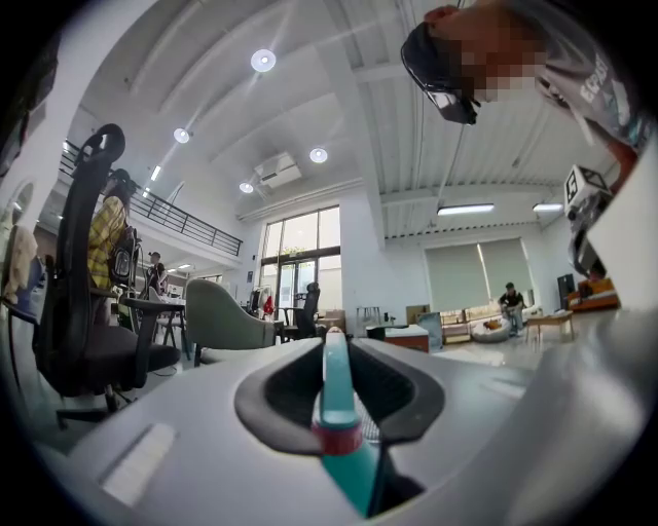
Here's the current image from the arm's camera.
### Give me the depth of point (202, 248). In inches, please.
It's about 176.3 in away.

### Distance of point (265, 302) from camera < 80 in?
No.

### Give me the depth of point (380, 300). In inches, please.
It's roughly 157.7 in from the lens.

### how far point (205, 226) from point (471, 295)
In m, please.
About 9.083 m, straight-line.

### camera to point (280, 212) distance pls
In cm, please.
The camera is 609.0 cm from point (280, 212).

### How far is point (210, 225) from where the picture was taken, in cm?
Roughly 499.8 cm.

